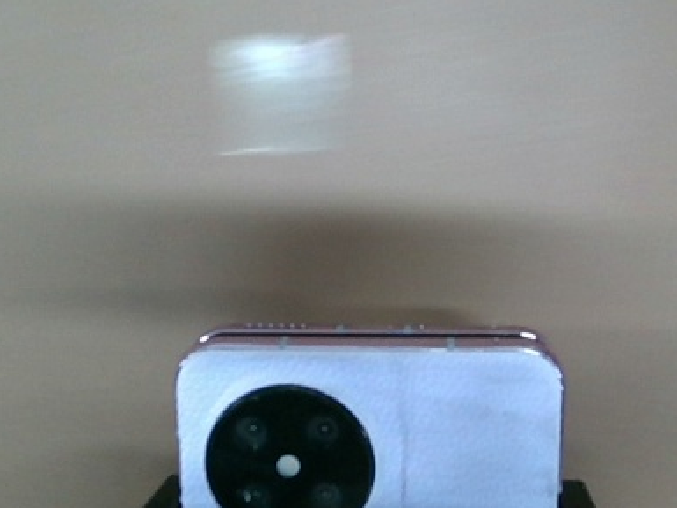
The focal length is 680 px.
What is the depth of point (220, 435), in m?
0.13
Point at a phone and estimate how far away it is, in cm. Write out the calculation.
Location: (371, 471)
Edges: (181, 491), (558, 491)
Apparent span = 558 - 181 = 377 px
Real span ≈ 7.4 cm
Distance from the camera = focal length * real span / apparent span = 680 * 7.4 / 377 = 13.3 cm
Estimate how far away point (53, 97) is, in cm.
17.5
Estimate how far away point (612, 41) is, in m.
0.18
